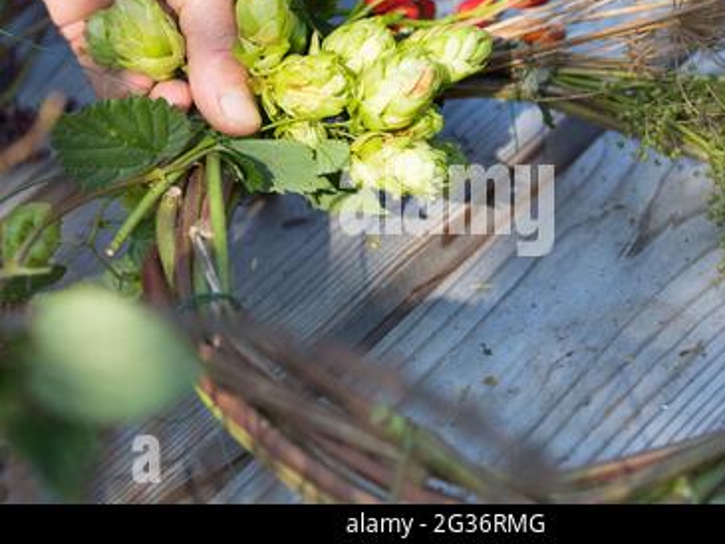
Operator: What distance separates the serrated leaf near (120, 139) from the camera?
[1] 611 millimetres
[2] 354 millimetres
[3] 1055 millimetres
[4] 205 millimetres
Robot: [1] 611 millimetres
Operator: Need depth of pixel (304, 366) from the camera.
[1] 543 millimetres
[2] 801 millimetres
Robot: [1] 543 millimetres
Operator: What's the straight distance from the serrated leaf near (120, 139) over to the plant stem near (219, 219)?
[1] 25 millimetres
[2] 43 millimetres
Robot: [2] 43 millimetres
